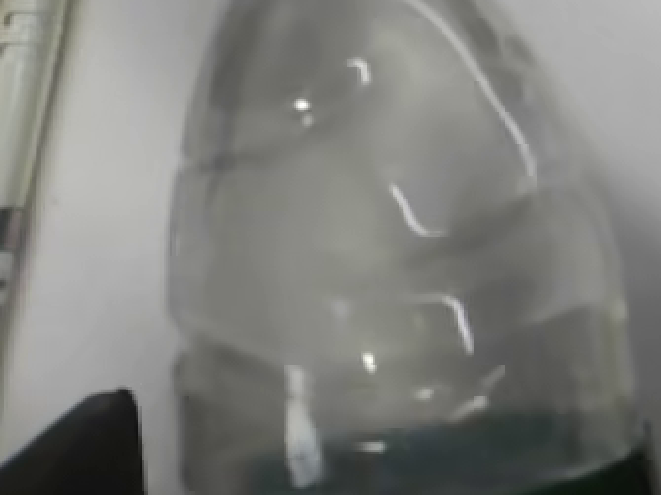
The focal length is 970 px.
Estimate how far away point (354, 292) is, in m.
0.141
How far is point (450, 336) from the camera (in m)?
0.139
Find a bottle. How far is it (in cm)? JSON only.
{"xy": [415, 460], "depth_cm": 10.2}
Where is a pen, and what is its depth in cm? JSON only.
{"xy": [20, 6], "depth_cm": 15.2}
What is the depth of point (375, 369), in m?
0.137
